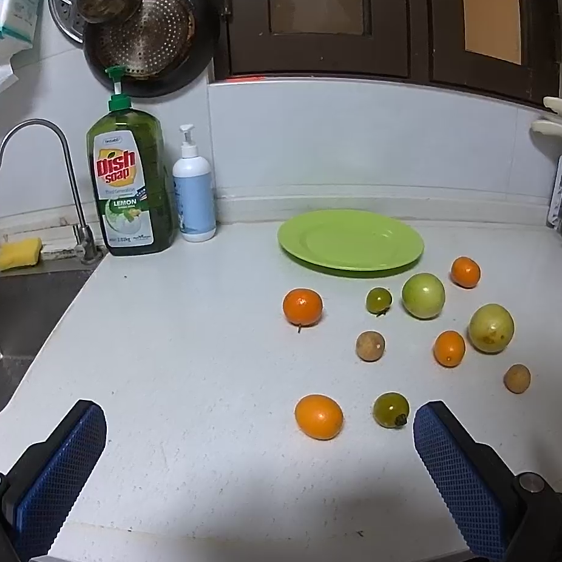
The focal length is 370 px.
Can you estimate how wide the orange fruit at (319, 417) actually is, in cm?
approximately 3.6 centimeters
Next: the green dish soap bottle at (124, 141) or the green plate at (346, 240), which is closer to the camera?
the green dish soap bottle
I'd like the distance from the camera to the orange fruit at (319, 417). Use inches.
approximately 10.3 inches
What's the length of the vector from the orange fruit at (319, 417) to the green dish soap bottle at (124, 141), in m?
approximately 0.439 meters
